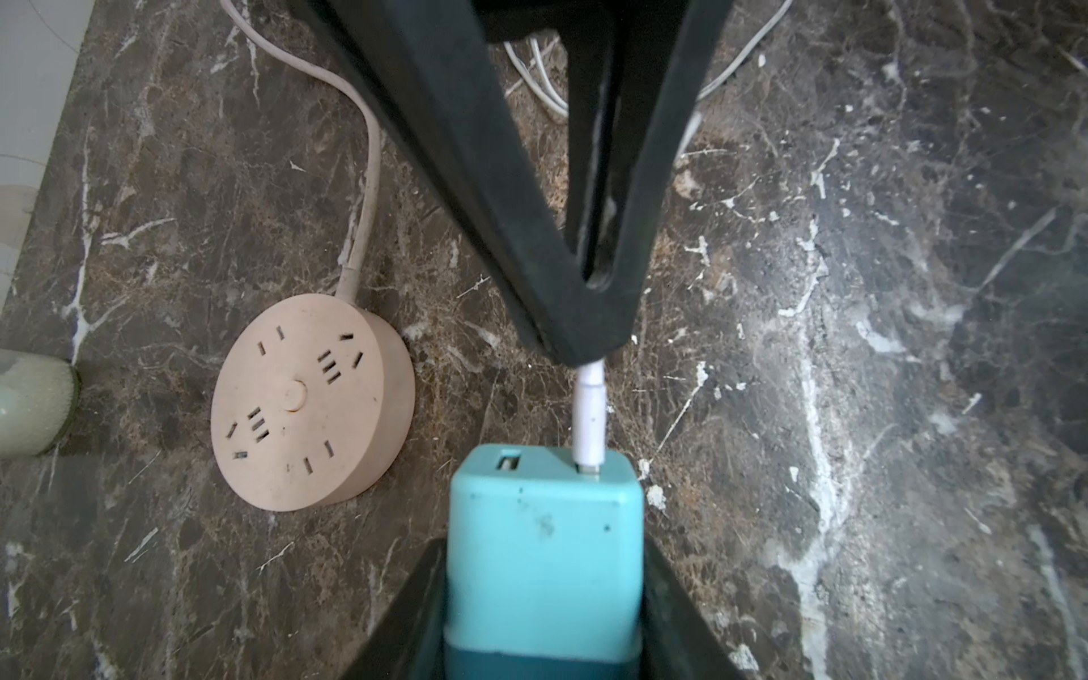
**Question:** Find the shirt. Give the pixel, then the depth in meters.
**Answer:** The camera can't see the shirt from here.

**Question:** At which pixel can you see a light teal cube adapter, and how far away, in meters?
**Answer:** (545,511), 0.075 m

